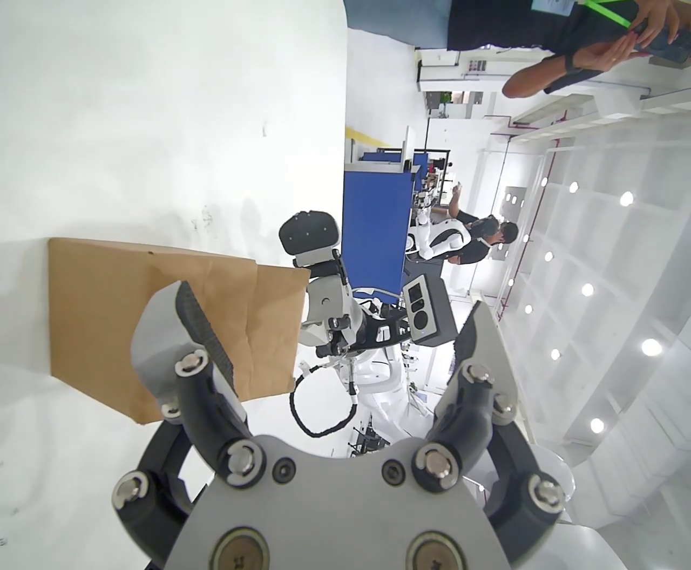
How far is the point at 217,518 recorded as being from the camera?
4.8cm

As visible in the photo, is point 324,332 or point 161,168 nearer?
point 161,168

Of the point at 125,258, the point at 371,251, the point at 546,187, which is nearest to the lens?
the point at 125,258

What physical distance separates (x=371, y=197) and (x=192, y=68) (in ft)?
3.14

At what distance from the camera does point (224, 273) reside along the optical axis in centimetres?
13.4

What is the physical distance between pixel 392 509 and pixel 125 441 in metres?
0.23

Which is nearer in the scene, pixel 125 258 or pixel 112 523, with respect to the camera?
pixel 125 258

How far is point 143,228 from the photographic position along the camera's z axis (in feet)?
0.59

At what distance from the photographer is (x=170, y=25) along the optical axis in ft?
0.54

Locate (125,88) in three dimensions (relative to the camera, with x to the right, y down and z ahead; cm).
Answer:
(-13.3, -12.8, 14.9)

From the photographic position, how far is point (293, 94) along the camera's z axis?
32.9 cm

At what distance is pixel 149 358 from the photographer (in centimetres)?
7.4

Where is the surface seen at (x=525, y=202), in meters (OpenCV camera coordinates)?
(4.629, -2.189, 6.126)

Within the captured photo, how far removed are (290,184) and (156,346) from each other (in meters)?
0.33

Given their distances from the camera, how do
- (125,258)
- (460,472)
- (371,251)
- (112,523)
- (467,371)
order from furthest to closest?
(371,251), (112,523), (125,258), (467,371), (460,472)

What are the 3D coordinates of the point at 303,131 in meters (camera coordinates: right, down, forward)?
(-0.049, -0.234, 0.371)

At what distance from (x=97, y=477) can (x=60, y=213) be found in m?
0.18

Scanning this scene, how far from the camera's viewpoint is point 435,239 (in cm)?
231.3

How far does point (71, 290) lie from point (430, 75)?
6941mm

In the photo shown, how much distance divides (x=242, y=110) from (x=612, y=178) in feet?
23.10

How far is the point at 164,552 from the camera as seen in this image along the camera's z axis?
5.1 centimetres

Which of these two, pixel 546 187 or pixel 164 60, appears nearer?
pixel 164 60

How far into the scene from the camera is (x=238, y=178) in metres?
0.26
